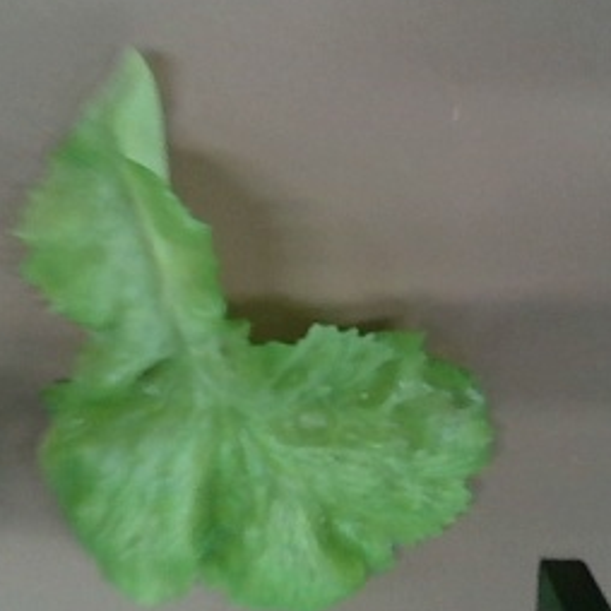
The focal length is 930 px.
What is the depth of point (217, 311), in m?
0.238
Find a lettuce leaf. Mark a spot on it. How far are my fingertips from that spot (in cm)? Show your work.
Where the fingertips would meet: pixel (271, 578), depth ≈ 16.4 cm
Lettuce leaf: pixel (265, 475), depth ≈ 26.3 cm
Forward = object depth − fingertip depth = 26.3 − 16.4 = 9.9 cm
Right of the fingertips ≈ -0.8 cm
Down from the fingertips ≈ 0.7 cm
Total distance = √(forward² + right² + down²) = √(9.9² + (-0.8)² + 0.7²) = 10.0 cm
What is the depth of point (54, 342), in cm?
26.0
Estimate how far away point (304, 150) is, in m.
0.236
